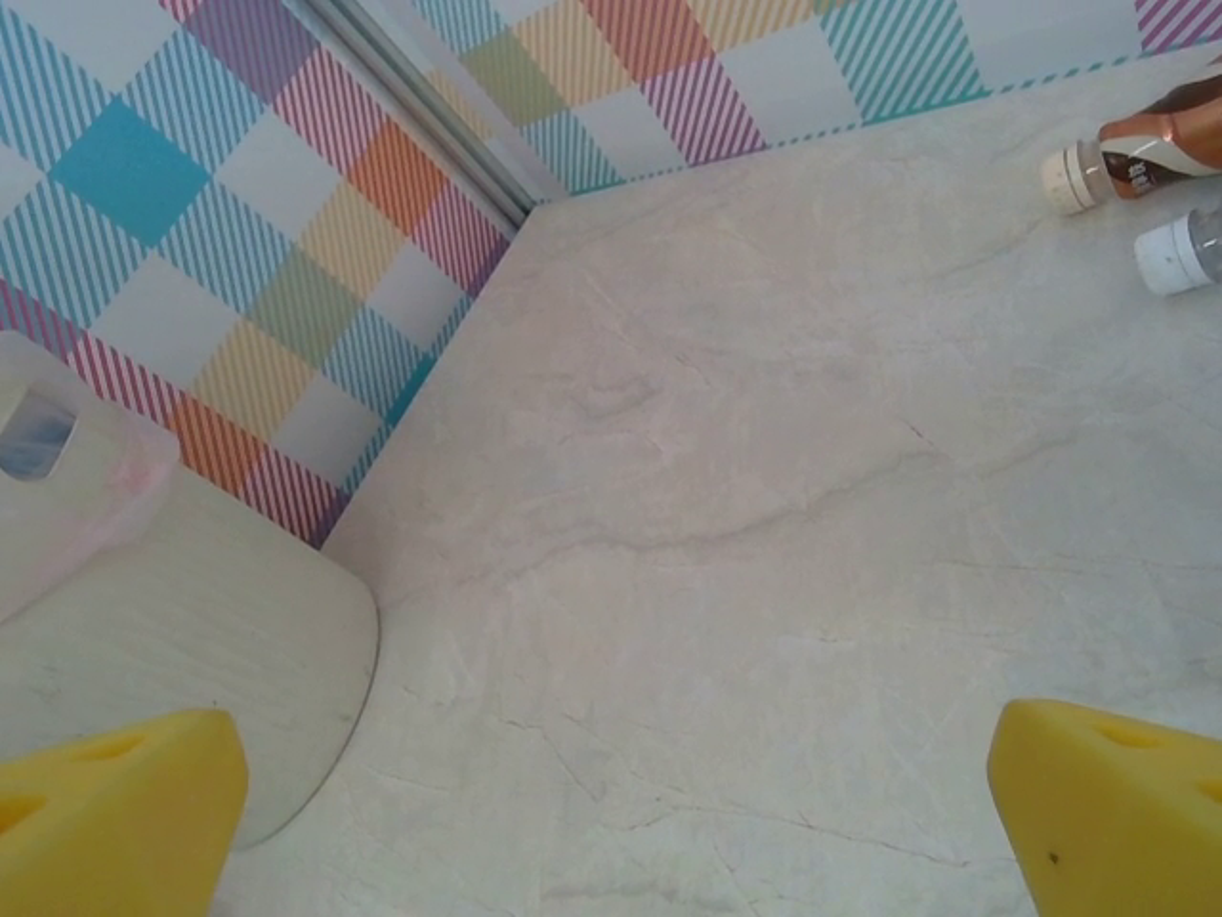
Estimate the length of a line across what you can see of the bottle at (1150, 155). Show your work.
Real span: about 3.7 cm
Opposite edges: (1128, 117), (1168, 185)
Span in pixels = sqrt((1168 - 1128)^2 + (185 - 117)^2) = 79 px
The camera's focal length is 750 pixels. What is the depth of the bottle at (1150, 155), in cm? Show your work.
Depth = focal length * real span / span in pixels = 750 * 3.7 / 79 = 35.1 cm
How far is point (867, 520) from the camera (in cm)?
36.7
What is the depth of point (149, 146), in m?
0.632
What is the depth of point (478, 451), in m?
0.623
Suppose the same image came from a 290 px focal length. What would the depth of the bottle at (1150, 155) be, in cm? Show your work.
Depth = focal length * real span / span in pixels = 290 * 3.7 / 79 = 13.6 cm
